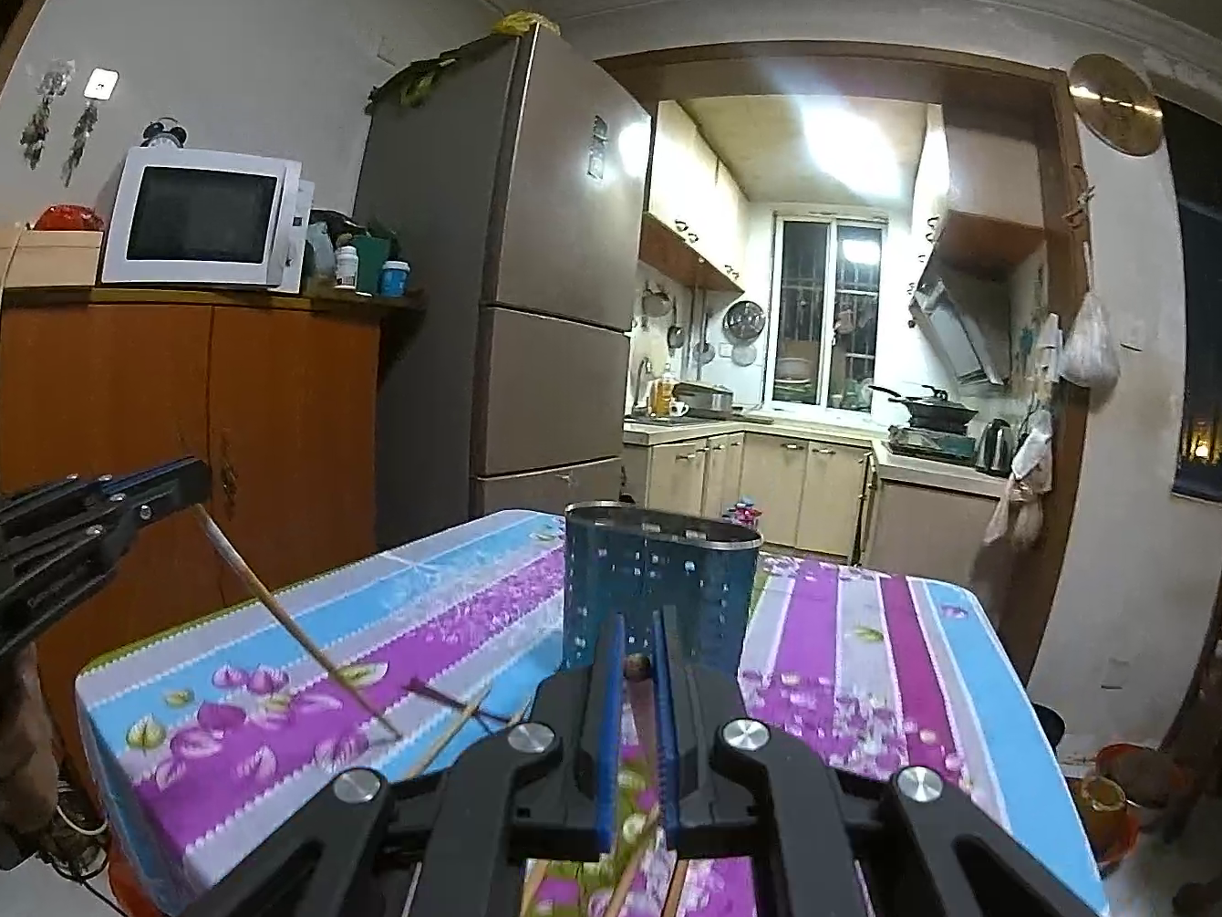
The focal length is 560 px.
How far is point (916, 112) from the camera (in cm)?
181.7
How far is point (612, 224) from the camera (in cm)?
134.0
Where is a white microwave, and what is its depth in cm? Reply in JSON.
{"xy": [207, 216], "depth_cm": 64.1}
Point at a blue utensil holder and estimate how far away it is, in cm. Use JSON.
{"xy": [633, 563], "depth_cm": 39.8}
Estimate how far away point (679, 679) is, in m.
0.10
